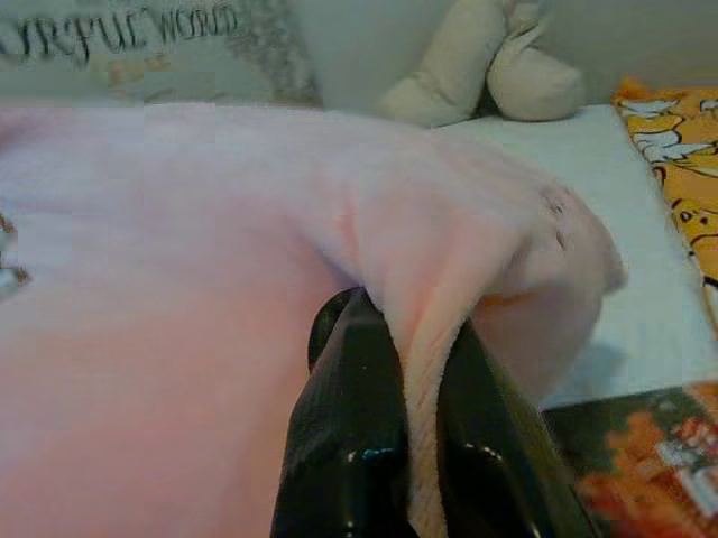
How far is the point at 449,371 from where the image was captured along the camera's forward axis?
0.064m

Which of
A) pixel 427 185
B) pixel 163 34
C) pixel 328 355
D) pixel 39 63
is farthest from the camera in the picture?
pixel 163 34

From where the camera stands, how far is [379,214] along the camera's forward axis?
0.317ft

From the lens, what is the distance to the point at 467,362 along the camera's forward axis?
2.53 inches

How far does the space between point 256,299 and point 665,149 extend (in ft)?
2.678

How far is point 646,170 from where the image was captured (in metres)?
0.667

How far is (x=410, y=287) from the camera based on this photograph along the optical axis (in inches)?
2.93

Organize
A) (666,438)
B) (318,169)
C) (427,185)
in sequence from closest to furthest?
(427,185) → (318,169) → (666,438)

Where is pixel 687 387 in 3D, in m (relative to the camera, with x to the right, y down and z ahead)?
(0.223, 0.082, 0.307)

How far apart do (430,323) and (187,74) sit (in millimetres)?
996

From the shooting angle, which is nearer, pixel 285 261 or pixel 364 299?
pixel 364 299

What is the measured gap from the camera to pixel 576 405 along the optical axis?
30.5 cm

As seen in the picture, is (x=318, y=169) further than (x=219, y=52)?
No

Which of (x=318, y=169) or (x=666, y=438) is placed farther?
(x=666, y=438)

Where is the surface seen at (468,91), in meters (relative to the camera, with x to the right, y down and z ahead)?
(0.253, -0.390, 1.022)

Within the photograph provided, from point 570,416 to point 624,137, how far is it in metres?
0.693

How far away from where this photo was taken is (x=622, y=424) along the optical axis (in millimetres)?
285

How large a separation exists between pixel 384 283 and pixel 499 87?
1.044 metres

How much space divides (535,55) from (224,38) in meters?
0.670

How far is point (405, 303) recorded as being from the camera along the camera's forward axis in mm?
72

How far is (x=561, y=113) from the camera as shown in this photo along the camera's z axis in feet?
3.111

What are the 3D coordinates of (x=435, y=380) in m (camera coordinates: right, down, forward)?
(0.011, 0.016, 0.063)

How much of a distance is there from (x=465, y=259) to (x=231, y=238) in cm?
7.2
